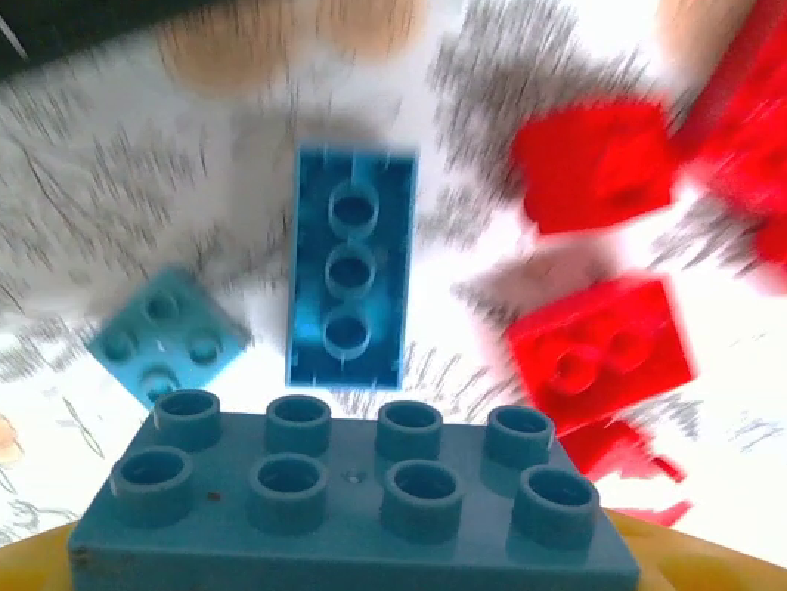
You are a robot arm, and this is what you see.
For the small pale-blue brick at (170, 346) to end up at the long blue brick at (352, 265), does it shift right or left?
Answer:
right
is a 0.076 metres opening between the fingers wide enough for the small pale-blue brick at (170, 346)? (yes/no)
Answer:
Yes
